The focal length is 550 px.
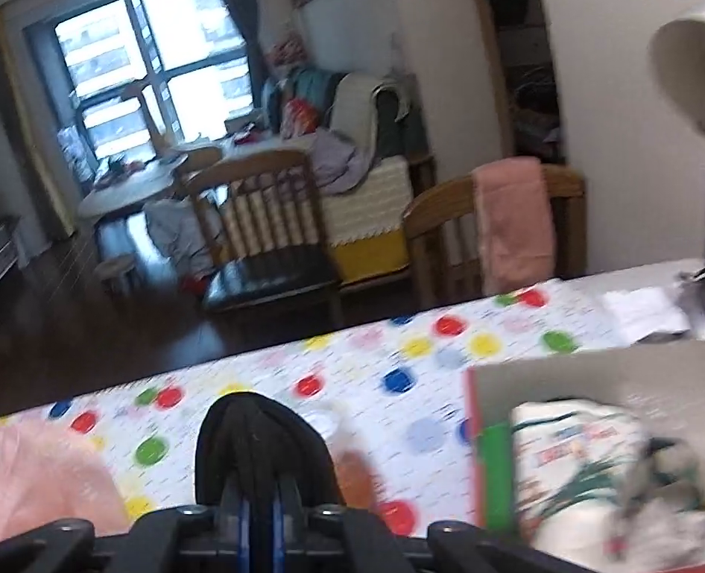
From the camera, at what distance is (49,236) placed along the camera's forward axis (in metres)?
4.46

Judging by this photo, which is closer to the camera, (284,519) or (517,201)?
(284,519)

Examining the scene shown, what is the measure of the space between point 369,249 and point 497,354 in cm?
146.7

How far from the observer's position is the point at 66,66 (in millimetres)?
4267

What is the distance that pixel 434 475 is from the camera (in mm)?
492

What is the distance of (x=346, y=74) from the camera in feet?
8.81

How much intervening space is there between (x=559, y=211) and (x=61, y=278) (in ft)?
11.57

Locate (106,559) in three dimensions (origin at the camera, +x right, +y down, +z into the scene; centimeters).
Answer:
(-3.8, 4.3, 7.4)

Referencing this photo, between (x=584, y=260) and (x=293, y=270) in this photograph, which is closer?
(x=584, y=260)

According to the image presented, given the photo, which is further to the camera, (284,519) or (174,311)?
(174,311)

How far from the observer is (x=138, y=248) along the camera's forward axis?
3609mm

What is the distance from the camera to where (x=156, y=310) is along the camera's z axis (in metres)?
2.79

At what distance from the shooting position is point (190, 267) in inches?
104.60

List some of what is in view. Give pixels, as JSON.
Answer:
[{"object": "crumpled pink cloth", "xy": [35, 495]}]

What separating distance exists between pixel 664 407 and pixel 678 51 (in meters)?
0.31

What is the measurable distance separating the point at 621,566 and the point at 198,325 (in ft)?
7.97

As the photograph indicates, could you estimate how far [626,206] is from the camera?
3.368 ft

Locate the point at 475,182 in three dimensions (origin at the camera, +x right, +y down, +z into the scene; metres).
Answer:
(0.264, -0.221, 1.154)
